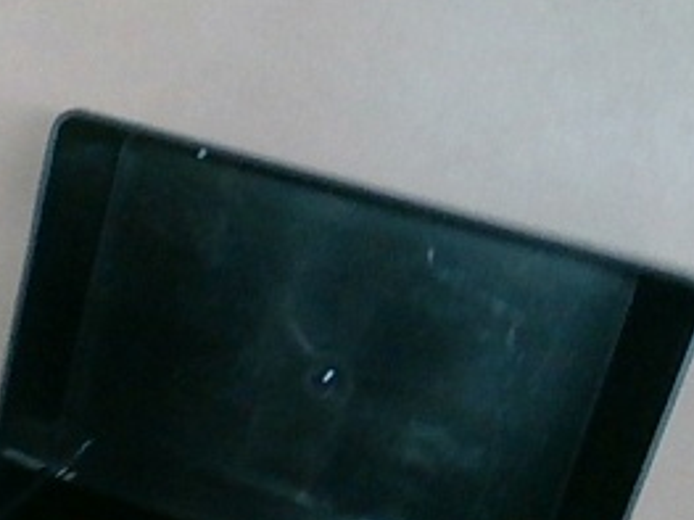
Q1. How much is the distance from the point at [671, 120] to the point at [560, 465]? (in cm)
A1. roughly 19.9 centimeters

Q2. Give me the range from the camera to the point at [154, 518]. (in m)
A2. roughly 0.608 meters

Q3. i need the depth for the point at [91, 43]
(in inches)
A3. roughly 23.1 inches

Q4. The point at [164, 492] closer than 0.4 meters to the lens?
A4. no

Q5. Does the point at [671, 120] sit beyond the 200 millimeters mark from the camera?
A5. yes

